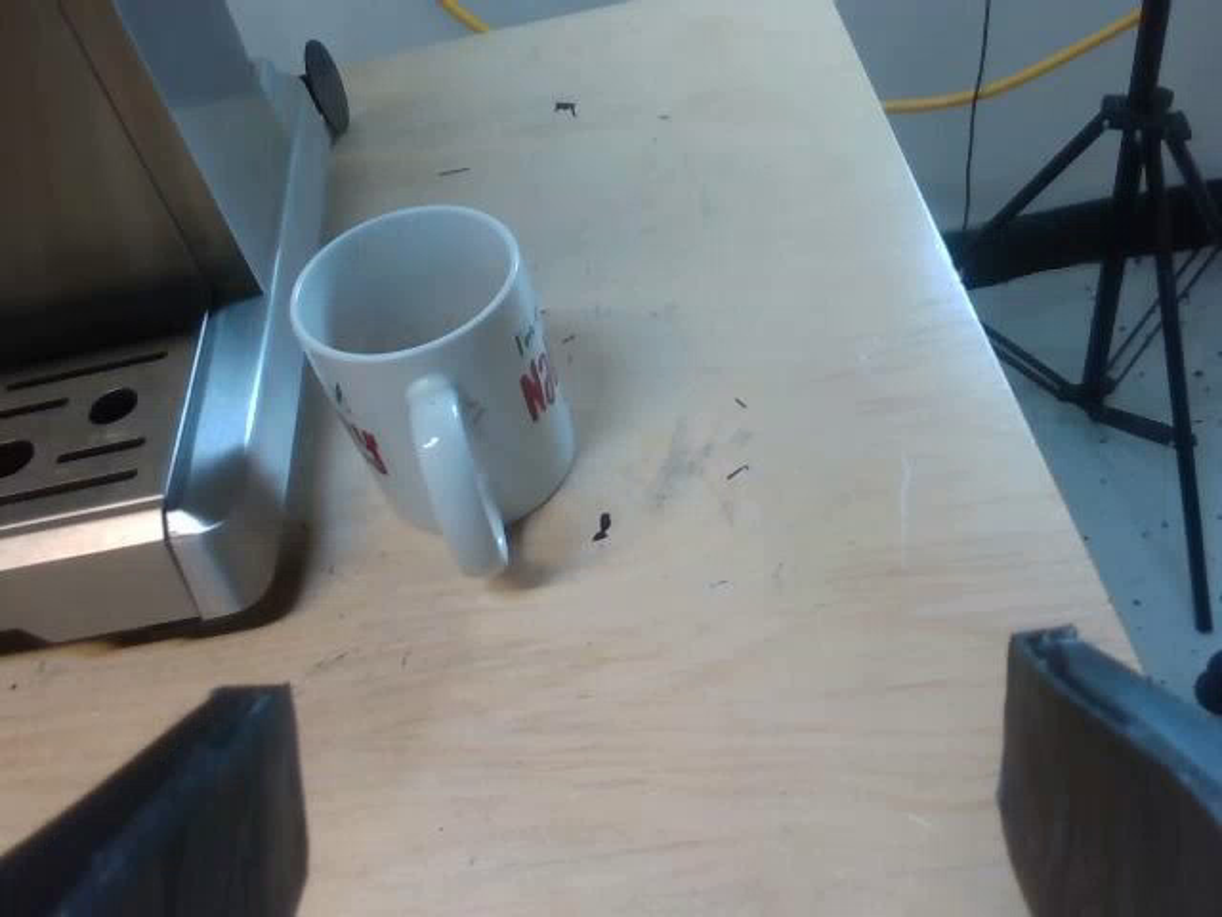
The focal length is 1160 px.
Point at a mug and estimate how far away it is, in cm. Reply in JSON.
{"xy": [417, 323], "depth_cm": 45.3}
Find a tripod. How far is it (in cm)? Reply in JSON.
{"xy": [1142, 115], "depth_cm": 107.4}
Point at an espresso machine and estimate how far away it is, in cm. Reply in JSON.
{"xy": [163, 157], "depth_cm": 43.5}
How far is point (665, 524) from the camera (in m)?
0.432
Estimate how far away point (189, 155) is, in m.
0.439
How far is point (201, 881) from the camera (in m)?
0.087
